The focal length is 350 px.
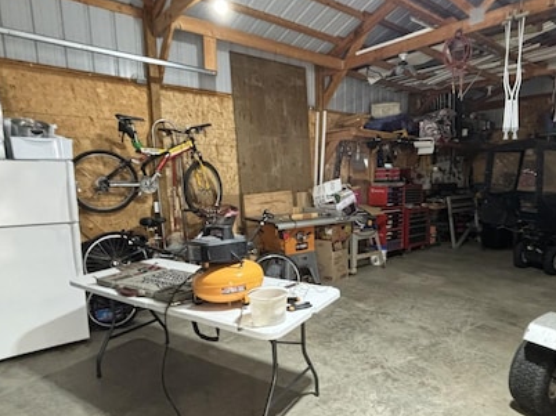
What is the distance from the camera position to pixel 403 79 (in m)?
6.18

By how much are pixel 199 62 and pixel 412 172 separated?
13.0 ft

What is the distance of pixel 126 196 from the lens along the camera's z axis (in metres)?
3.91

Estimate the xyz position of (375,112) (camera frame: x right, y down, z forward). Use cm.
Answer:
(175, -165, 618)

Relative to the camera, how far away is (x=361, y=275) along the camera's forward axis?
184 inches

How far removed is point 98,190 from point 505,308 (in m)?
4.21

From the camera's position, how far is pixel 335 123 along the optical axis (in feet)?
19.0

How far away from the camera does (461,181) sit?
287 inches

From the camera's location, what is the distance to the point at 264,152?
4.97 metres

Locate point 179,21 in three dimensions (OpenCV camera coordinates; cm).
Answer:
(-96, -186, 387)

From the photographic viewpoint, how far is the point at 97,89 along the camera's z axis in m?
3.79

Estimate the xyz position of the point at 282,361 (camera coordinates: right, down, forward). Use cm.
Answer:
(5, 115, 257)

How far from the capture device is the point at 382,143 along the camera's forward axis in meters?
5.73

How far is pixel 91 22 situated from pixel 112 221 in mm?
1916

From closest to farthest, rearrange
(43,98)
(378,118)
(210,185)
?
(43,98) → (210,185) → (378,118)

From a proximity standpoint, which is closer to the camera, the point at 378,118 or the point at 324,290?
the point at 324,290

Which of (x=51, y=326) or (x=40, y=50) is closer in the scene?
(x=51, y=326)

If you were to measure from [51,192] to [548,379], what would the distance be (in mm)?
3539

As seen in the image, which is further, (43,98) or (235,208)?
(235,208)

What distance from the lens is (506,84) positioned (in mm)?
3283

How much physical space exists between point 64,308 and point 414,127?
17.9 feet

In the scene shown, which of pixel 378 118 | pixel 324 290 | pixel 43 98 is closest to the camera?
pixel 324 290

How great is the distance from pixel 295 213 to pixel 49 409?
286 centimetres
